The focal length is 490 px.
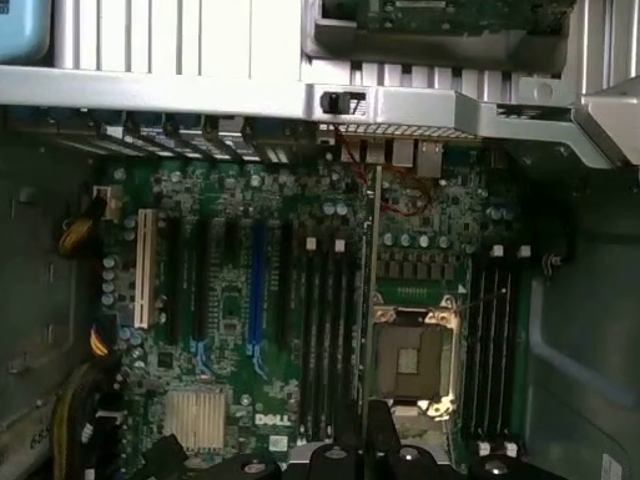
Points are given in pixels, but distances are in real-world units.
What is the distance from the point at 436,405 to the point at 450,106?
0.25 meters

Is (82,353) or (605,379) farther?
(82,353)

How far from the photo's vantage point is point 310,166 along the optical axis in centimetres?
36.7

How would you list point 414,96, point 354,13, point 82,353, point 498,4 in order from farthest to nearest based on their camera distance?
point 82,353, point 354,13, point 498,4, point 414,96

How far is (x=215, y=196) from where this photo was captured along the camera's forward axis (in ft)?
1.20

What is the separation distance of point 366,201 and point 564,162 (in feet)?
0.47

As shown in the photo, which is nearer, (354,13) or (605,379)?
(605,379)

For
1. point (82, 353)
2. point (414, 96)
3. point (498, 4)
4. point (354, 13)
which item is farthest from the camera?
point (82, 353)

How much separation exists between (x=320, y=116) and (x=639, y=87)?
0.490 ft

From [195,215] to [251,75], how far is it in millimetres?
118

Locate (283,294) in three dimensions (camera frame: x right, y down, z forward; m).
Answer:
(-0.027, 0.041, 0.368)

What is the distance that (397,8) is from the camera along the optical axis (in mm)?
325

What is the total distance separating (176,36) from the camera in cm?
37.7

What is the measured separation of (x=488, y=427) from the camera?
37.6 centimetres

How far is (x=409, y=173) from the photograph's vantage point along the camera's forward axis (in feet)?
1.21

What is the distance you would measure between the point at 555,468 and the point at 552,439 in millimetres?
18

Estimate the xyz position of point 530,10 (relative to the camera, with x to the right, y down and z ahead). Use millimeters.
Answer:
(138, -150, 315)

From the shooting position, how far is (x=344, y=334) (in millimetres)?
371

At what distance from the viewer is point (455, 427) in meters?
0.38

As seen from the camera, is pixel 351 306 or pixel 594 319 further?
pixel 351 306

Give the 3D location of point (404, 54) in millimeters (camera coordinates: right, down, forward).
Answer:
(66, -144, 376)

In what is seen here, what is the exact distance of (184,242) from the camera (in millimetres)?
364

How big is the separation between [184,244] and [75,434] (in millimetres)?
141
